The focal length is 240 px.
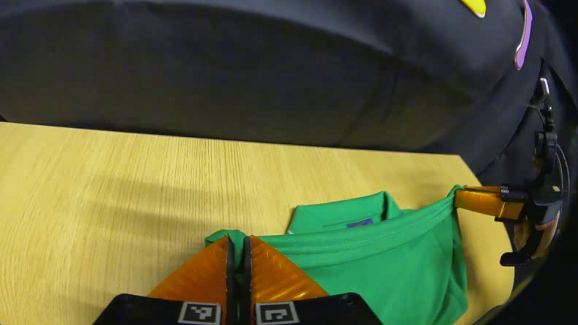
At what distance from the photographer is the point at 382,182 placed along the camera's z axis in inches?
12.99

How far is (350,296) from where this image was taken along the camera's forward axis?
76 millimetres

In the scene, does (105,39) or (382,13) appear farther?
(382,13)

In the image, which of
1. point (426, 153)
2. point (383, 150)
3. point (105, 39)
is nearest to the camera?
point (105, 39)

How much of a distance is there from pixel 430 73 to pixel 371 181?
0.201m

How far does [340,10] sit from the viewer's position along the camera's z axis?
18.2 centimetres

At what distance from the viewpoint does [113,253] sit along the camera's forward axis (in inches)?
5.33

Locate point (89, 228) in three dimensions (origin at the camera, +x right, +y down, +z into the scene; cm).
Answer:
(-16.3, 7.1, 13.7)

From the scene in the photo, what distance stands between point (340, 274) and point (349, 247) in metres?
0.032

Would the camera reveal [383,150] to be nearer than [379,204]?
No

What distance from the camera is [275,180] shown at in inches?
10.37

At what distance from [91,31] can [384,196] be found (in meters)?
0.393

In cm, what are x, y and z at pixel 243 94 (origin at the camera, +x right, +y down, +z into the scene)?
(-4.7, -8.2, 23.5)

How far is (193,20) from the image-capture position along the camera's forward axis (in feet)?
0.509

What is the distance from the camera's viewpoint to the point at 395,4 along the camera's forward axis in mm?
184

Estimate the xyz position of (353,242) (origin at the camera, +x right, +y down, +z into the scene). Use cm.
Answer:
(6.6, 9.0, 21.5)

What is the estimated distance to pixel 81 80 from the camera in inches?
6.08

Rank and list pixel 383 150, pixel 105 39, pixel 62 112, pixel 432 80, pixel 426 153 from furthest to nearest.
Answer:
pixel 426 153 > pixel 383 150 > pixel 432 80 > pixel 62 112 > pixel 105 39

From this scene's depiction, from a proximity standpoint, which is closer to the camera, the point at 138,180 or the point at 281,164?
the point at 138,180

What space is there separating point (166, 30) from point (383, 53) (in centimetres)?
23.4

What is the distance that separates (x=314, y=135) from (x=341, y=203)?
11.2 cm

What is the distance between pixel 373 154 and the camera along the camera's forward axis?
37.6 cm

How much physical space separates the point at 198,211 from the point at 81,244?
115 millimetres
